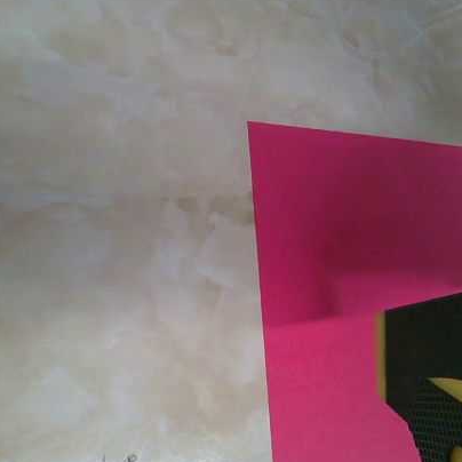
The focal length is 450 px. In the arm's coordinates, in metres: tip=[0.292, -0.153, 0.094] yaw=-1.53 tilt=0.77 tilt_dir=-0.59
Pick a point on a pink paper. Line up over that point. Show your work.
Pink paper: pixel (373, 224)
Where the gripper would land: (81, 354)
Error right in the image ≈ 0.156 m
Error up in the image ≈ 0.061 m
Image right, in the arm's axes = (cos(yaw), sin(yaw)) = (cos(-1.53), sin(-1.53)) = (0.041, -0.999)
Image up, in the arm's axes = (-sin(yaw), cos(yaw)) = (0.999, 0.041)
Move = error right × image right + error up × image up = 0.156 × (0.041, -0.999) + 0.061 × (0.999, 0.041) = (0.067, -0.153) m
Goal = tip + move = (0.292, -0.153) + (0.067, -0.153) = (0.359, -0.306) m
Distance to move = √(0.067² + (-0.153)²) = 0.167 m
Lined up before the move (within 0.02 m)? 0.167 ≥ 0.02, so no
